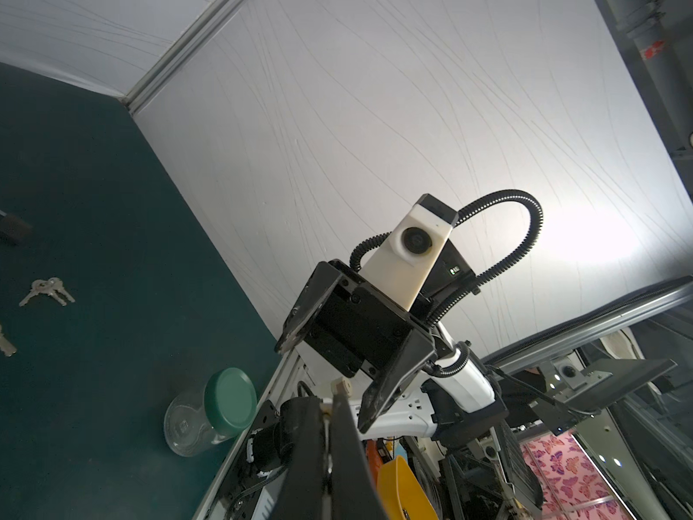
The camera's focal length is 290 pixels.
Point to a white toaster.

I can't find the white toaster in this picture.

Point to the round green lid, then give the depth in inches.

x=208, y=411, 14.7 inches

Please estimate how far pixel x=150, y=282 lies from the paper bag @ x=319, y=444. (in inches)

No paper bag in view, so I can't say.

